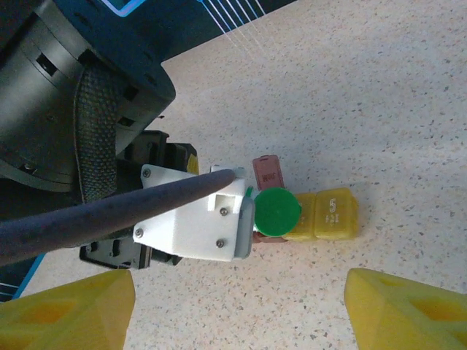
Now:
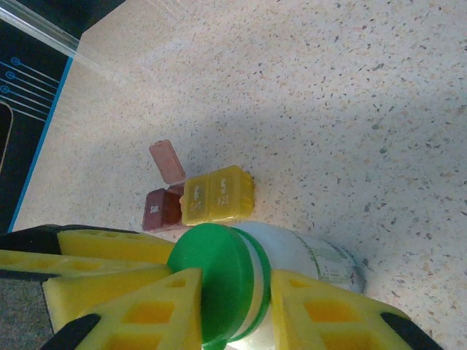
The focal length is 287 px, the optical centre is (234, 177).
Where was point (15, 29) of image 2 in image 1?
hidden
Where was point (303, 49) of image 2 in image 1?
[408, 94]
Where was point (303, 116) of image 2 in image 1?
[408, 152]
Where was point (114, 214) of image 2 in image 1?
hidden
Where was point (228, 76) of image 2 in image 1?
[322, 110]
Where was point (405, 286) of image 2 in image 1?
out of view
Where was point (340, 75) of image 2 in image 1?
[451, 120]
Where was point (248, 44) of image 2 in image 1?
[346, 86]
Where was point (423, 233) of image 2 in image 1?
out of view
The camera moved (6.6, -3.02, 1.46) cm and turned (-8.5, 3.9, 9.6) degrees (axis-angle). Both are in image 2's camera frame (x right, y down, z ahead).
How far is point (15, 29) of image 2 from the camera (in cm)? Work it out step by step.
In image 1: hidden, so can't triangulate
Estimated depth ≈ 67.3 cm
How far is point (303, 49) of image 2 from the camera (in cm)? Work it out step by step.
In image 1: (408, 94)
Lens distortion: small
Corrected for the turn = (408, 94) rotated by (8.5, -3.9, -9.6) degrees = (372, 22)
Disparity in x = 372 - 303 = 69 px
Pixels from centre = 372 - 234 = 138 px
Depth = (focal length · move right - pixels from centre · move ahead) / disparity = (287 · 6.6 - 138 · 1.46) / 69 = (1894.2 - 201.48) / 69 = 1692.72 / 69 = 24.5 cm
